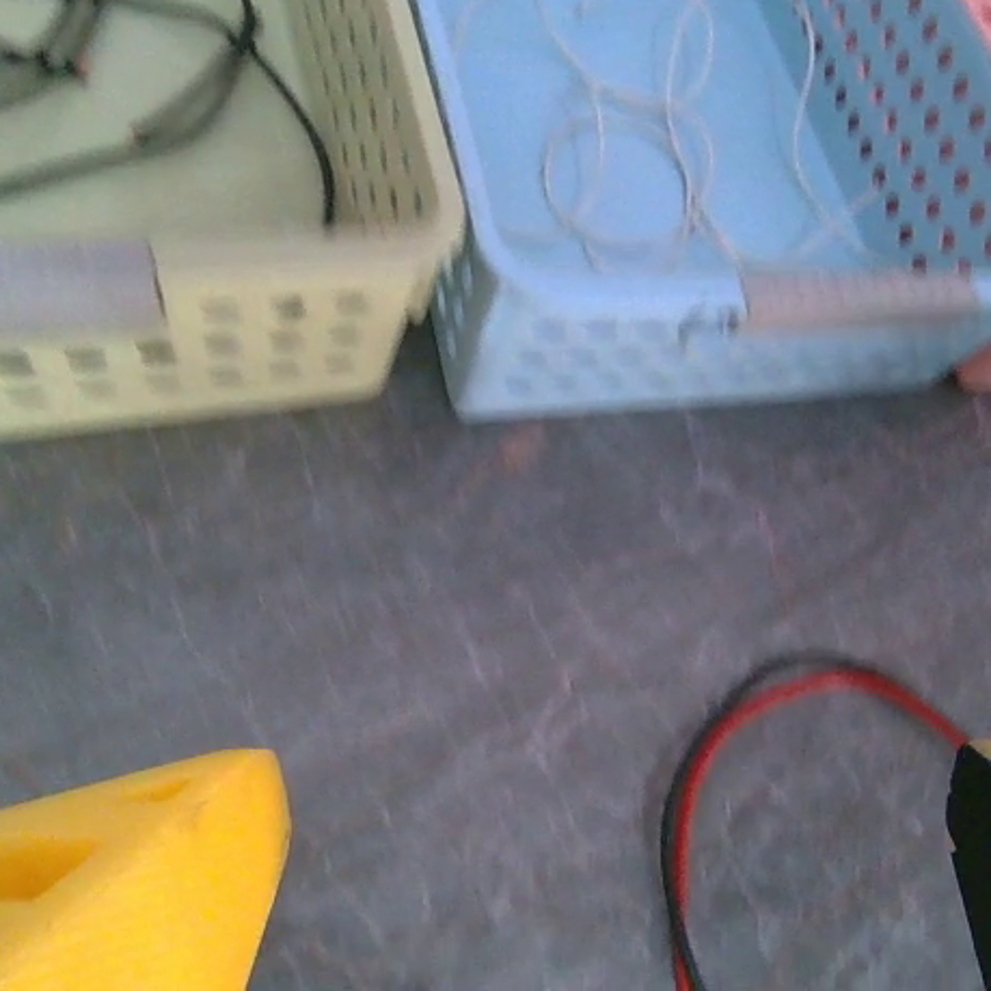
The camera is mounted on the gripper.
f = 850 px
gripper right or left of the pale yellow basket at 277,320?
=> Right
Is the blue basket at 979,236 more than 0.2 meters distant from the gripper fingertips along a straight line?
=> Yes
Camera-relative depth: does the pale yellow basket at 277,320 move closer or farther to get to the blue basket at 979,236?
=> Farther
